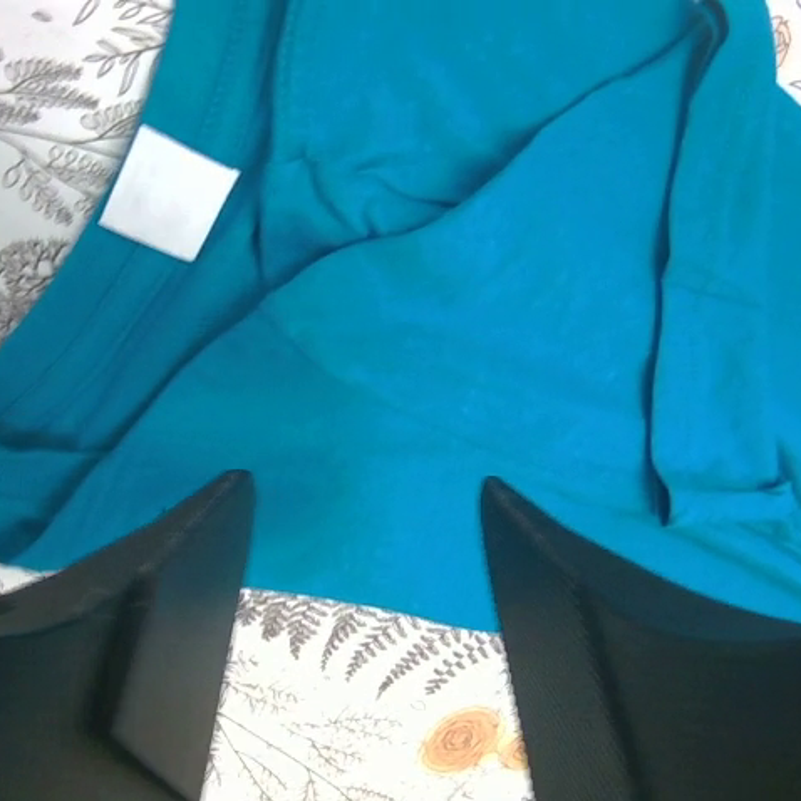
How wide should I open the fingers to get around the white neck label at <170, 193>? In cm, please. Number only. 2.3
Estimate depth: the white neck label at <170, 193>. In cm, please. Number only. 15.4
